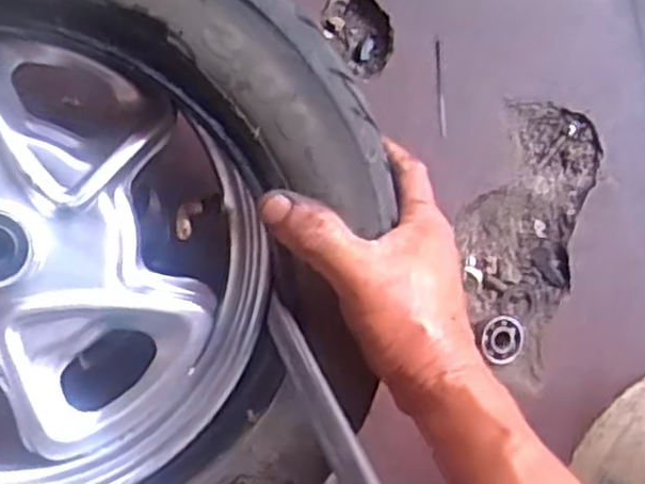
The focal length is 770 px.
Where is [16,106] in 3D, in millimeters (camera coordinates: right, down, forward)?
(-154, -68, 383)

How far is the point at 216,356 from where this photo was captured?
407mm

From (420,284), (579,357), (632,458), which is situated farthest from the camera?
(579,357)

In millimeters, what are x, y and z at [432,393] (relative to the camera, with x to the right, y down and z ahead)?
(48, 67, 345)

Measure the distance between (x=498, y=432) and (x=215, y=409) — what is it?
0.145 metres

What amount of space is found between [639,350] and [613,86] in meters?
0.184

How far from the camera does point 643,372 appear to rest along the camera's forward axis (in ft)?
1.801

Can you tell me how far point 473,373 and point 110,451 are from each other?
0.623 ft

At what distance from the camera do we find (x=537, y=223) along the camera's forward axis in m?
0.542

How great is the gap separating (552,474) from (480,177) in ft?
0.795

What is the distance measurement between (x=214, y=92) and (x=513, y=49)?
0.811ft

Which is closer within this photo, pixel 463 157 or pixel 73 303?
pixel 73 303

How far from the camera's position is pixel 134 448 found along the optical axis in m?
0.397

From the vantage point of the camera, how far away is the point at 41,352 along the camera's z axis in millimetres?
384

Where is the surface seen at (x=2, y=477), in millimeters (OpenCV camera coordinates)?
(-162, 119, 387)

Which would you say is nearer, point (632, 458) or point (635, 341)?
point (632, 458)

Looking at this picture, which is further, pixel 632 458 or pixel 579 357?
pixel 579 357

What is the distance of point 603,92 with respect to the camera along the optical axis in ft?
1.779

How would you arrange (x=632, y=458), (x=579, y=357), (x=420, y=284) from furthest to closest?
(x=579, y=357), (x=632, y=458), (x=420, y=284)

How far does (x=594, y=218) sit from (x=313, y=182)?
25.5cm

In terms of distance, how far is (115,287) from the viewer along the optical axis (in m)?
0.391

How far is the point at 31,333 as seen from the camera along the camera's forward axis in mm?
379

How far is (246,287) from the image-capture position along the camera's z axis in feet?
1.331
